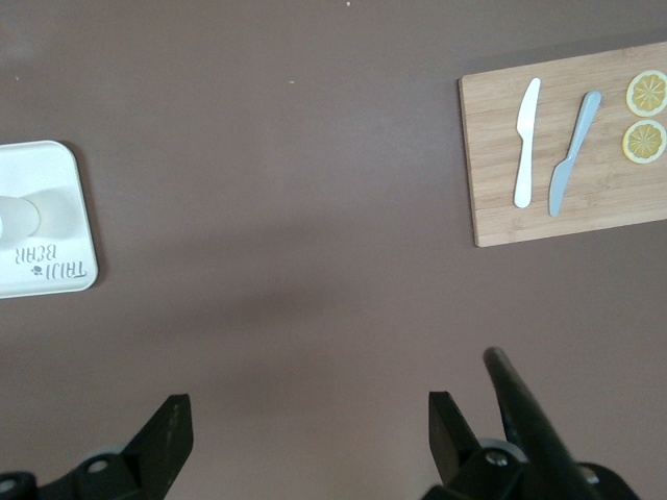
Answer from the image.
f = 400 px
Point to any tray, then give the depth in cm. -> (57, 172), 57.7 cm
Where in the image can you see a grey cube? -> I don't see the grey cube anywhere in the frame.
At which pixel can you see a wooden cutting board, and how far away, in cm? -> (490, 156), 56.0 cm
